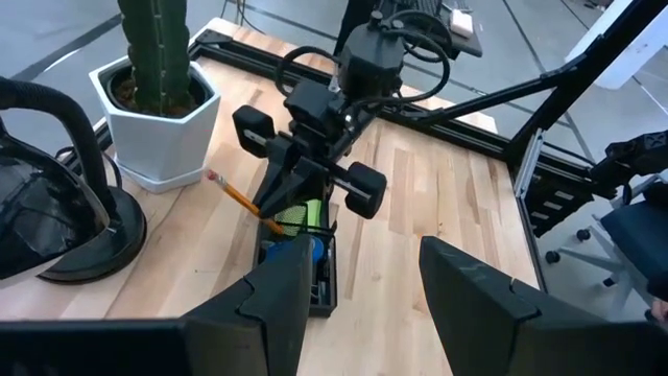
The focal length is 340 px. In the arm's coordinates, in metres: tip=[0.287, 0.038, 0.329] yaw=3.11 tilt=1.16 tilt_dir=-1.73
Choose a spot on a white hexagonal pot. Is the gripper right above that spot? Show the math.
White hexagonal pot: at (161, 144)
Where the gripper would land: below the image
Offset right in the image: about -0.173 m
Offset up in the image: about 0.265 m
Image right, in the arm's axes = (cos(yaw), sin(yaw)) = (cos(3.11), sin(3.11)) = (-1.000, 0.032)
Image up, in the arm's axes = (-sin(yaw), cos(yaw)) = (-0.032, -1.000)
Move = offset right * image right + offset up * image up = -0.173 * (-1.000, 0.032) + 0.265 * (-0.032, -1.000) = (0.165, -0.271) m
Goal = tip + move = (0.287, 0.038) + (0.165, -0.271) = (0.452, -0.233) m
Length of the move = sqrt(0.165^2 + (-0.271)^2) = 0.317 m
Lined up (within 0.02 m)? 0.317 >= 0.02, so no
